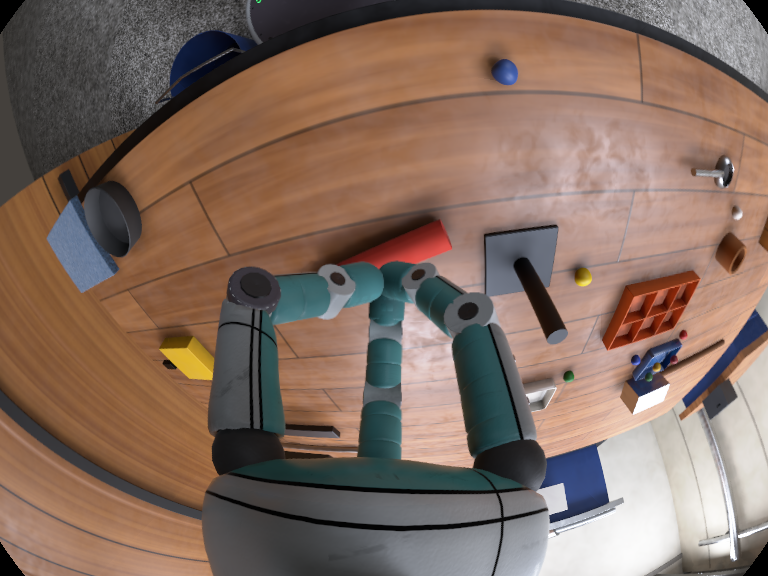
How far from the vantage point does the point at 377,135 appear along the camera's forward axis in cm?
24.6

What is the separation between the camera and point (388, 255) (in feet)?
0.994

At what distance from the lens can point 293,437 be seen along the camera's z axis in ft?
2.775

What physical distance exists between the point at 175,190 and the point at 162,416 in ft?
3.795

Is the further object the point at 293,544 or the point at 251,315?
the point at 251,315

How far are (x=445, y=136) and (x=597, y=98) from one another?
188mm

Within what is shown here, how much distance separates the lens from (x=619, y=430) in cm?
94.6

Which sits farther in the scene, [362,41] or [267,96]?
[267,96]

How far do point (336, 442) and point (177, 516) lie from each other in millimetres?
951

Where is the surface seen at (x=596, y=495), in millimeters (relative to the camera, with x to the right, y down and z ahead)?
(2257, 2204, 1726)

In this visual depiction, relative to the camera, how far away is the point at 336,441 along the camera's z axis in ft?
2.716

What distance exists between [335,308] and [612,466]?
6024 mm

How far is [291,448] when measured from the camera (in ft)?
2.898

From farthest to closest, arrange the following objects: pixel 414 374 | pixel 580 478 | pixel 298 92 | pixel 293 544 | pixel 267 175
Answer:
pixel 580 478 > pixel 414 374 > pixel 267 175 > pixel 298 92 > pixel 293 544

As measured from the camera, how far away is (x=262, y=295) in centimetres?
6.7

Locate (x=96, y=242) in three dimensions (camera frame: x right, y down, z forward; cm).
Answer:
(-54.3, -8.6, 31.6)

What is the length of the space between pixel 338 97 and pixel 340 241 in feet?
0.550

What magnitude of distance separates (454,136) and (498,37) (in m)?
0.118

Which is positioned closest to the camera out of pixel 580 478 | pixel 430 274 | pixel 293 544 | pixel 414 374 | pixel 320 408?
pixel 293 544

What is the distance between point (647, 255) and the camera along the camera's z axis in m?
0.305

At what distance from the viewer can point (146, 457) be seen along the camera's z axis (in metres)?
0.700

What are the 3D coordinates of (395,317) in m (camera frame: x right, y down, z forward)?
(0.005, 0.012, 0.115)

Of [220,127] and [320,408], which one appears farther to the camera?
[320,408]
